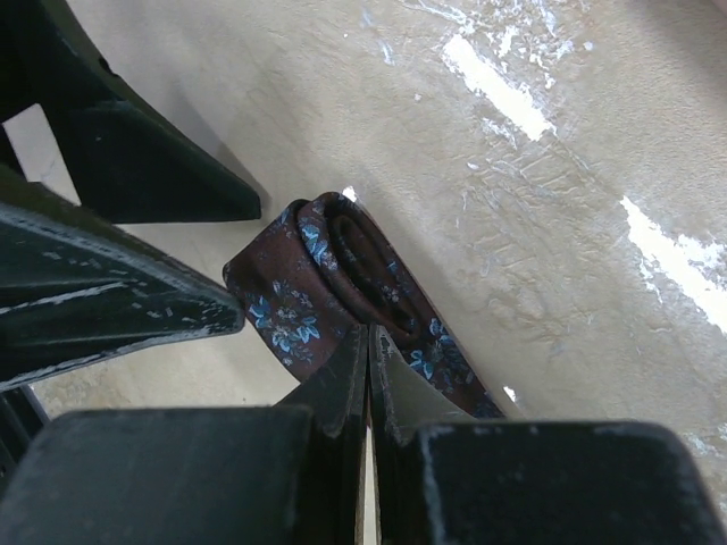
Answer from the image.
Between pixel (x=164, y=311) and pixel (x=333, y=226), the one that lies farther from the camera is pixel (x=333, y=226).
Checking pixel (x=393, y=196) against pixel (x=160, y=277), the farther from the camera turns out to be pixel (x=393, y=196).
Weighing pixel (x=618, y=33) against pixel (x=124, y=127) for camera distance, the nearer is pixel (x=618, y=33).
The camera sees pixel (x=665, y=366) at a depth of 15.5 cm.
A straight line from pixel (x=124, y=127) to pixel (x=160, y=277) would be 8.4 cm long.
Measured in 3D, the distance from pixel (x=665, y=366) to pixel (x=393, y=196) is 11.8 cm.
